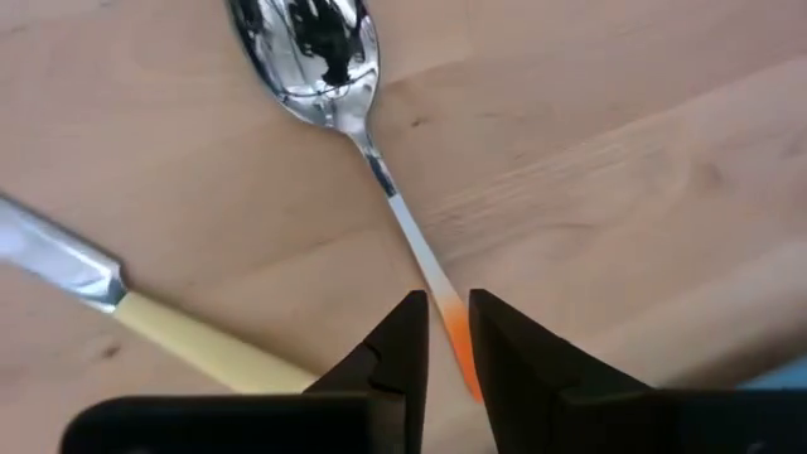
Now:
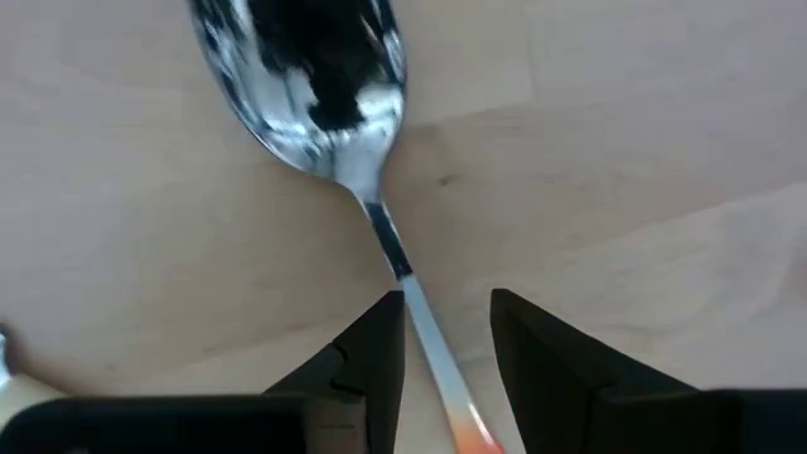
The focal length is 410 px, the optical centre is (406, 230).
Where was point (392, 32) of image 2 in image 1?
[366, 16]
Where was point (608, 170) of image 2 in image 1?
[539, 103]
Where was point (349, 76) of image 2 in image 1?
[338, 51]
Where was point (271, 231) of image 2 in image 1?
[294, 171]
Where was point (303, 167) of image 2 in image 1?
[314, 121]
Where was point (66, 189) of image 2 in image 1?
[148, 153]
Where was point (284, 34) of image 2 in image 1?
[290, 25]
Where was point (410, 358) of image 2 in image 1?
[402, 259]
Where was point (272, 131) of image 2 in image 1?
[291, 95]
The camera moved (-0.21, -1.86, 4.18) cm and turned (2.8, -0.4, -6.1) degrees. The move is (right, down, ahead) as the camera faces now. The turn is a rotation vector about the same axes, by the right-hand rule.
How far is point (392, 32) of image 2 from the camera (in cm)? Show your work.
Match in image 1: (366, 16)
Lens distortion: small
With the camera's turn undone = (366, 16) rotated by (-2.8, 0.4, 6.1) degrees = (391, 38)
Disparity in y = 38 - 32 = 6 px, too small to triangulate
Depth by eye ≈ 9.6 cm
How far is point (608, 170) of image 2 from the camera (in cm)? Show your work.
Match in image 1: (539, 103)
Lens distortion: small
With the camera's turn undone = (539, 103) rotated by (-2.8, 0.4, 6.1) degrees = (552, 139)
Disparity in x = 552 - 608 = -56 px
Pixels from centre = 552 - 406 = 146 px
Depth = (focal length × move right - pixels from centre × move ahead) / disparity = (410 × (-0.21) - 146 × 4.18) / (-56) = (-86.1 - 610.28) / (-56) = -696.38 / (-56) = 12.4 cm
